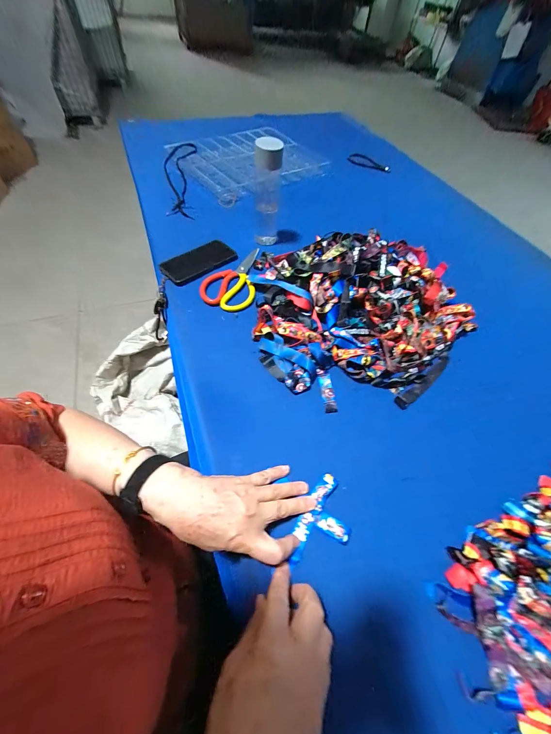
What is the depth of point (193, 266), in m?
0.60
